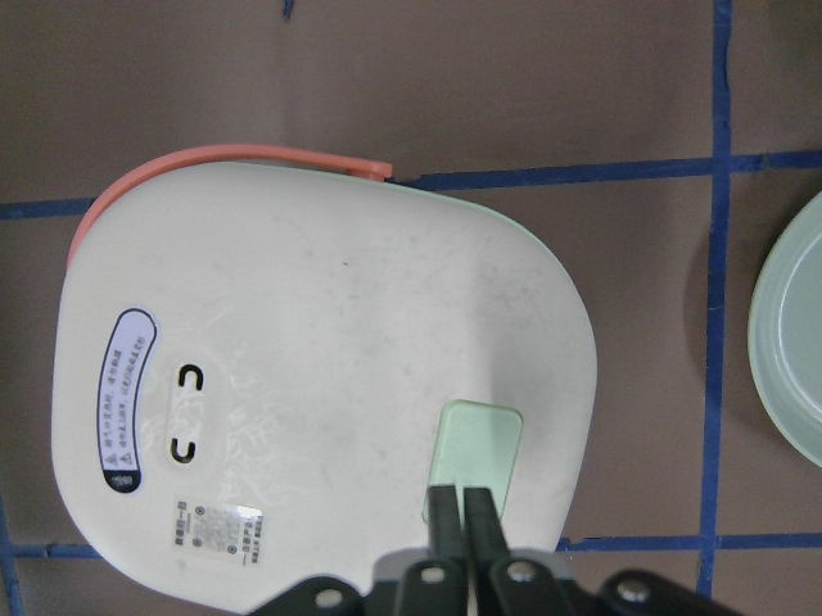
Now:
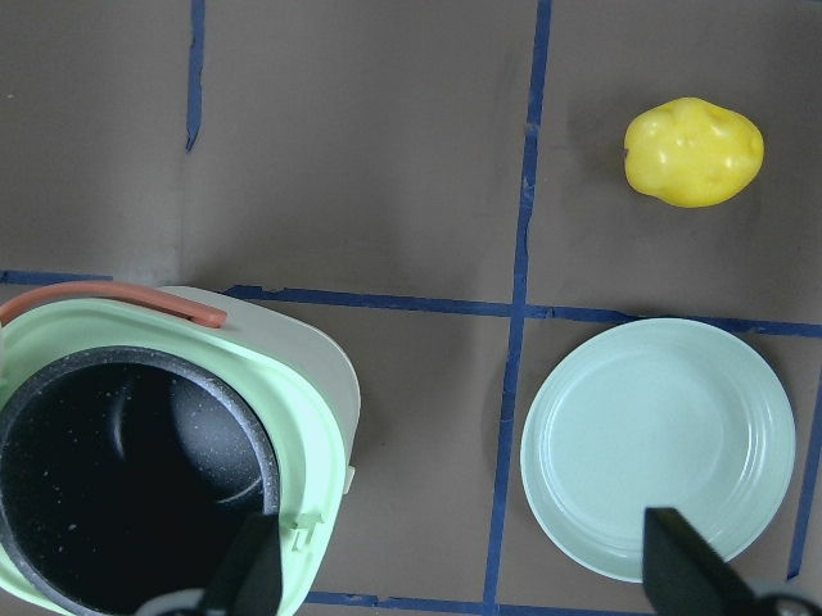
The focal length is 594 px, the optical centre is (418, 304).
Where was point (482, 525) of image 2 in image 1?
[693, 442]
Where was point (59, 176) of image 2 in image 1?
[138, 74]
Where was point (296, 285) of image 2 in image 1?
[435, 169]
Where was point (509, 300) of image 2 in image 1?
[708, 153]
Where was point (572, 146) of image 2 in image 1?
out of view
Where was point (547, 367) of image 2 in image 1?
[765, 234]
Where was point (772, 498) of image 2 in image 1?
out of view
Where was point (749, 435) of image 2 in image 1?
out of view
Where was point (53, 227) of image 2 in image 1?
[139, 138]
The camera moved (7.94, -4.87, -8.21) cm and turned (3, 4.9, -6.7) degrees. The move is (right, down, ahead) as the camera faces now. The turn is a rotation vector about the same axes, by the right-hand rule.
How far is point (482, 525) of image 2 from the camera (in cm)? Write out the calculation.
Match in image 1: (693, 442)
Lens distortion: small
Corrected for the turn = (693, 442) rotated by (-3, -4.9, 6.7) degrees = (618, 498)
Shift in x = 618 - 482 = 136 px
Pixels from centre = 618 - 418 = 200 px
Depth = (focal length × move right - pixels from centre × move ahead) / shift = (594 × 7.94 - 200 × (-8.21)) / 136 = (4716.36 - (-1642)) / 136 = 6358.36 / 136 = 46.8 cm
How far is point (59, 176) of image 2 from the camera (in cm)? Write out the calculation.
Match in image 1: (138, 74)
Lens distortion: small
Corrected for the turn = (138, 74) rotated by (-3, -4.9, 6.7) degrees = (108, 66)
Shift in y = 66 - 176 = -110 px
Pixels from centre = 66 - 304 = -238 px
Depth = (focal length × move down - pixels from centre × move ahead) / shift = (594 × (-4.87) - (-238) × (-8.21)) / (-110) = (-2892.78 - 1953.98) / (-110) = -4846.76 / (-110) = 44.1 cm
